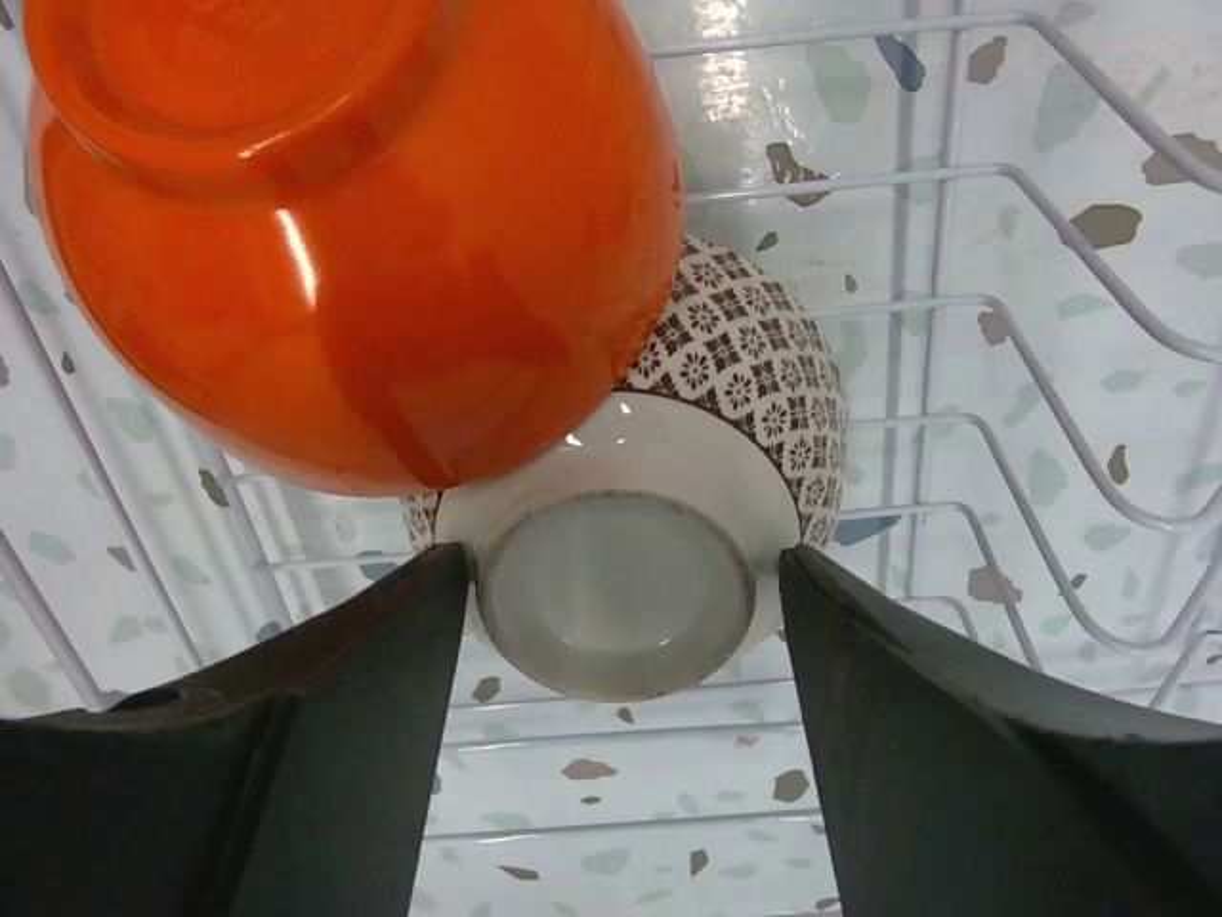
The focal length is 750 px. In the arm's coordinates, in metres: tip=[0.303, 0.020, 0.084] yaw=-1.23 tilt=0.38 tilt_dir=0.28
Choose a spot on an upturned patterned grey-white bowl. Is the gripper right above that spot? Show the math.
Upturned patterned grey-white bowl: at (631, 556)
Spot straight below the gripper: (619, 560)
Gap right in the image: about 0.003 m
Gap up in the image: about 0.005 m
Image right, in the arm's axes = (cos(yaw), sin(yaw)) = (cos(-1.23), sin(-1.23)) = (0.334, -0.942)
Image up, in the arm's axes = (-sin(yaw), cos(yaw)) = (0.942, 0.334)
Move = gap right * image right + gap up * image up = 0.003 * (0.334, -0.942) + 0.005 * (0.942, 0.334) = (0.006, -0.001) m
New position = tip + move = (0.303, 0.020) + (0.006, -0.001) = (0.309, 0.019) m
Length of the move = sqrt(0.006^2 + (-0.001)^2) = 0.006 m
Lined up (within 0.02 m)? 0.006 < 0.02, so yes
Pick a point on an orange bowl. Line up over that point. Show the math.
Orange bowl: at (363, 230)
Spot straight below the gripper: (619, 560)
Gap right in the image: about -0.032 m
Gap up in the image: about 0.068 m
Image right, in the arm's axes = (cos(yaw), sin(yaw)) = (cos(-1.23), sin(-1.23)) = (0.334, -0.942)
Image up, in the arm's axes = (-sin(yaw), cos(yaw)) = (0.942, 0.334)
Move = gap right * image right + gap up * image up = -0.032 * (0.334, -0.942) + 0.068 * (0.942, 0.334) = (0.053, 0.053) m
New position = tip + move = (0.303, 0.020) + (0.053, 0.053) = (0.356, 0.073) m
Length of the move = sqrt(0.053^2 + 0.053^2) = 0.075 m
Lined up already (within 0.02 m)? 0.075 >= 0.02, so no
